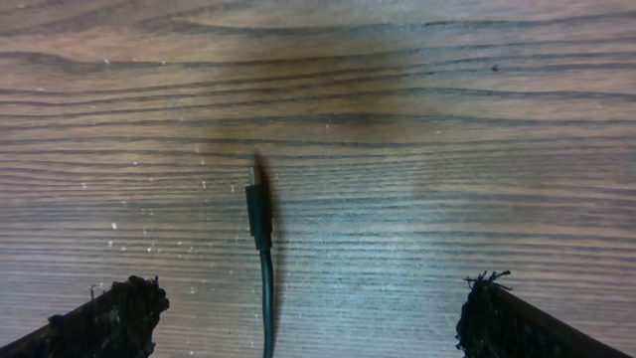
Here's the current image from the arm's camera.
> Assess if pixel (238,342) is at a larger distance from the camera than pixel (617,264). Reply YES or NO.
YES
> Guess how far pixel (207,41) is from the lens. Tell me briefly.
11.9 centimetres from the camera.
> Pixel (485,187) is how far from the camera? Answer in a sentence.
That's 12.5 centimetres.
